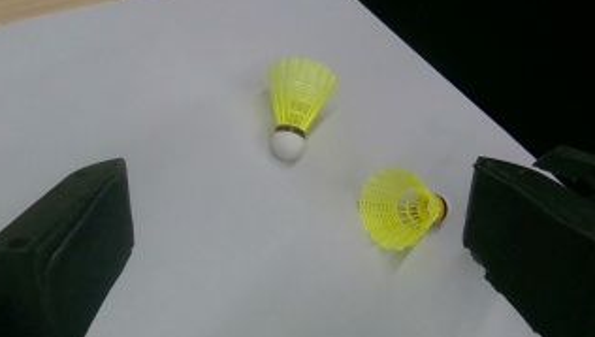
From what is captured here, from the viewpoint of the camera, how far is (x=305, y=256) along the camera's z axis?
1.018 ft

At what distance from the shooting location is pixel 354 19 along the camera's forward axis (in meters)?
0.514

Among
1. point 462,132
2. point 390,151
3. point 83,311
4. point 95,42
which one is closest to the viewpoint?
point 83,311

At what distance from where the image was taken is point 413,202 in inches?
14.47

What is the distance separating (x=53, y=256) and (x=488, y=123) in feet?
1.704

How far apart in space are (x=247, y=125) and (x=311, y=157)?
6.3 centimetres

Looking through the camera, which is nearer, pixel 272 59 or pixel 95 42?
pixel 95 42

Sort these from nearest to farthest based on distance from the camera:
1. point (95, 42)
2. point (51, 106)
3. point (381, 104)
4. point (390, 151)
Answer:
point (51, 106) < point (95, 42) < point (390, 151) < point (381, 104)

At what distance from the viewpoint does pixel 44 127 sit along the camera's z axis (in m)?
0.275

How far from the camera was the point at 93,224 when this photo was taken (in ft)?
0.234

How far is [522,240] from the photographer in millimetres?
84

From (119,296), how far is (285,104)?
7.59 inches

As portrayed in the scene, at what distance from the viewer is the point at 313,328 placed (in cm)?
28.4

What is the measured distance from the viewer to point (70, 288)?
65 mm

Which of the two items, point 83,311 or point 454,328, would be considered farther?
point 454,328

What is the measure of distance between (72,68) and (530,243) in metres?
0.335

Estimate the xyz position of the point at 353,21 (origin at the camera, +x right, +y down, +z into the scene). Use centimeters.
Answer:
(6.8, -18.3, 50.8)

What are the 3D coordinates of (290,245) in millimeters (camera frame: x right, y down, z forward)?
(-6, 58, 310)

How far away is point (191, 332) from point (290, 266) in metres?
0.085

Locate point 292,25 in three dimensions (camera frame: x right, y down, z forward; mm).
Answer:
(-6, -162, 457)

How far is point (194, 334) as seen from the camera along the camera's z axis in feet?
0.818

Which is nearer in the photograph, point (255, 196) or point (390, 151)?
point (255, 196)

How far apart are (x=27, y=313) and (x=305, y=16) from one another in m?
0.468
